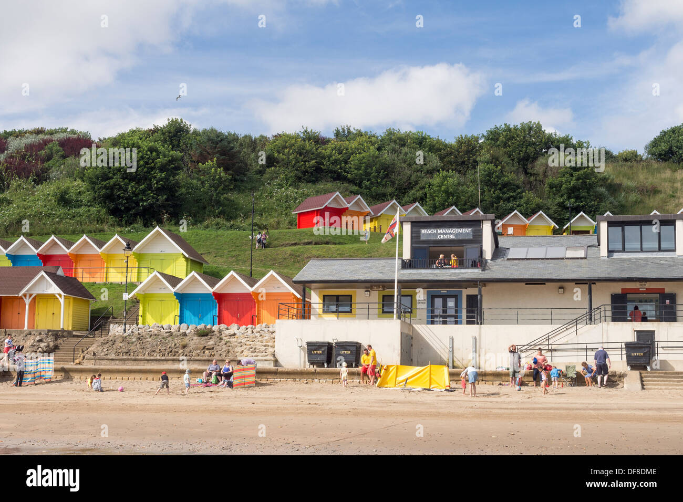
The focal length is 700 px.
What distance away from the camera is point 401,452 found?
14461 millimetres

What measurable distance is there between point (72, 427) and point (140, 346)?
16.6 metres

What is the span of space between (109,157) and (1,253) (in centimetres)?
2370

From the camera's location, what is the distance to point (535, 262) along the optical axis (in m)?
33.7

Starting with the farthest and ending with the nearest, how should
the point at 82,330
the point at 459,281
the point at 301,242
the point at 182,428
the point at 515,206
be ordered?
the point at 515,206, the point at 301,242, the point at 82,330, the point at 459,281, the point at 182,428

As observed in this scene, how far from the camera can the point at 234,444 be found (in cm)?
1569

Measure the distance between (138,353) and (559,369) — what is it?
19747 mm

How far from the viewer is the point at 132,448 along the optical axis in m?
15.5

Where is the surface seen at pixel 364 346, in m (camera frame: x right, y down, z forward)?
(1.00, 4.09, 29.95)

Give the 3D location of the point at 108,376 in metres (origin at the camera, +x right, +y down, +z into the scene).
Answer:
(-9.88, 5.32, 29.80)

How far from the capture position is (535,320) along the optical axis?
32.5 meters

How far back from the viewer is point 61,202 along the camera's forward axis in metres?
74.3

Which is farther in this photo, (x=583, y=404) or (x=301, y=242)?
(x=301, y=242)

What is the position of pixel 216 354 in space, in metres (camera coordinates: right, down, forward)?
(-5.86, 4.86, 32.88)

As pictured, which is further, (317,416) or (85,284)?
(85,284)

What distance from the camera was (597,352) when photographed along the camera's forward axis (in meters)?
26.4

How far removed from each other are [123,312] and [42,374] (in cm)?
1410

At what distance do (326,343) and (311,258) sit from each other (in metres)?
27.4

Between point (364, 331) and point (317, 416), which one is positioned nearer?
point (317, 416)

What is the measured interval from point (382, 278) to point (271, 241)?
3065cm

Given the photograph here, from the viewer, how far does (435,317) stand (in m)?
33.8

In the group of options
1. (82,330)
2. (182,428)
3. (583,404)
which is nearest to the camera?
(182,428)

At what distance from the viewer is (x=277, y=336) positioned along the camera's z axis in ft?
102
